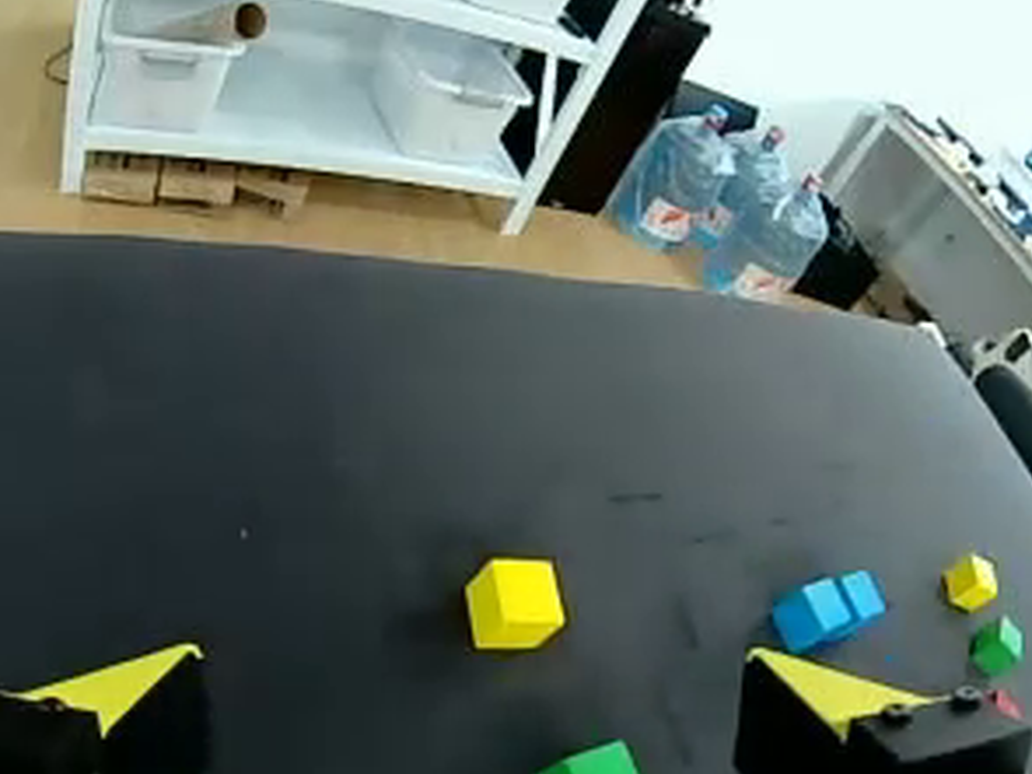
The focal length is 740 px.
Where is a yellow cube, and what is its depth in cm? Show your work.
Position in the image: (512, 593)
Edge pixels: (468, 612), (557, 595)
Apparent span = √((557 − 468)² + (612 − 595)²) = 91 px
Real span ≈ 3.9 cm
Distance = focal length × real span ÷ apparent span = 740 × 3.9 ÷ 91 = 31.7 cm
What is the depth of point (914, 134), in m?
2.26
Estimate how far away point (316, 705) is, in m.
0.27
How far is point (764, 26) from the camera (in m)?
2.15
